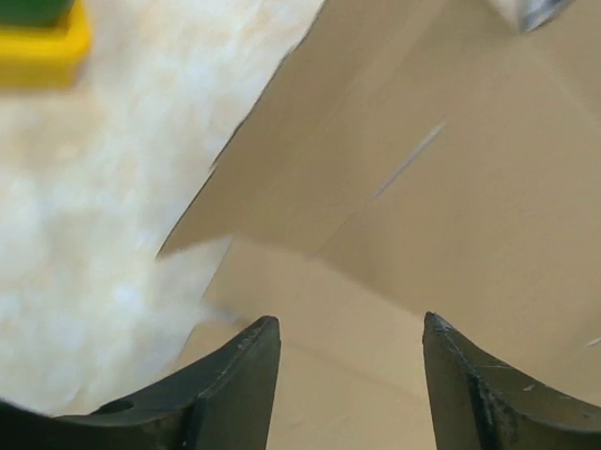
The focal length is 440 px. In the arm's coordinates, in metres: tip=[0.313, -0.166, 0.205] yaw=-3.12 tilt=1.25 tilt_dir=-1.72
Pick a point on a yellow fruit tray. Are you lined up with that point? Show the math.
Yellow fruit tray: at (26, 58)
Going straight down, the gripper lands at: (231, 375)
Gap right in the image ≈ -0.147 m
Gap up in the image ≈ 0.167 m
Image right, in the arm's axes = (cos(yaw), sin(yaw)) = (cos(-3.12), sin(-3.12)) = (-1.000, -0.022)
Image up, in the arm's axes = (-sin(yaw), cos(yaw)) = (0.022, -1.000)
Move = gap right · image right + gap up · image up = -0.147 · (-1.000, -0.022) + 0.167 · (0.022, -1.000) = (0.151, -0.164) m
Target = tip + move = (0.313, -0.166) + (0.151, -0.164) = (0.464, -0.330) m
Length of the move = √(0.151² + (-0.164)²) = 0.223 m
Lined up (within 0.02 m)? 0.223 ≥ 0.02, so no
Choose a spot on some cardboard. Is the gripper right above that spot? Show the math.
Cardboard: at (473, 172)
Going straight down, the gripper lands at: (231, 375)
Gap right in the image ≈ 0.103 m
Gap up in the image ≈ 0.112 m
Image right, in the arm's axes = (cos(yaw), sin(yaw)) = (cos(-3.12), sin(-3.12)) = (-1.000, -0.022)
Image up, in the arm's axes = (-sin(yaw), cos(yaw)) = (0.022, -1.000)
Move = gap right · image right + gap up · image up = 0.103 · (-1.000, -0.022) + 0.112 · (0.022, -1.000) = (-0.101, -0.114) m
Target = tip + move = (0.313, -0.166) + (-0.101, -0.114) = (0.212, -0.280) m
Length of the move = √((-0.101)² + (-0.114)²) = 0.152 m
Lined up (within 0.02 m)? 0.152 ≥ 0.02, so no
